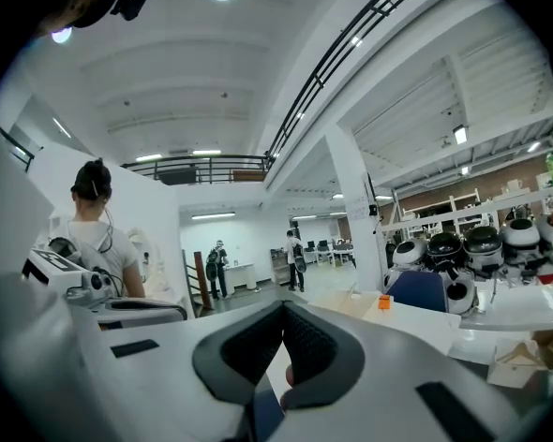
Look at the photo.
What is the distance between the camera and the spot at (166, 179) (centimeters)? 298 centimetres
Give the depth of the spot at (253, 272) relative to the camera. Give it in centimeters. 408 centimetres
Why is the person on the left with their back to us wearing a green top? The top that person is wearing is actually white, not green.
Find the distance between the spot at (253, 152) and the camera. Give it in centimeters. 468 centimetres
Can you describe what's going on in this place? This is a bright indoor workspace with a high ceiling and a railed upper level. One person is close by on the left, and more figures stand farther back near some desks. A row of rounded black-and-white machines lines the right side, and dark gripper jaws show at the bottom.
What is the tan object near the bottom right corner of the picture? A cardboard box
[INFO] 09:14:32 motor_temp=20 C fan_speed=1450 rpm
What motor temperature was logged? The logged motor temperature was 20 C.
The container seen at (357, 303) is how far from the camera (centimeters)? 51 centimetres
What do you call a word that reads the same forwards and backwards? A word that reads the same in both directions is called a palindrome.
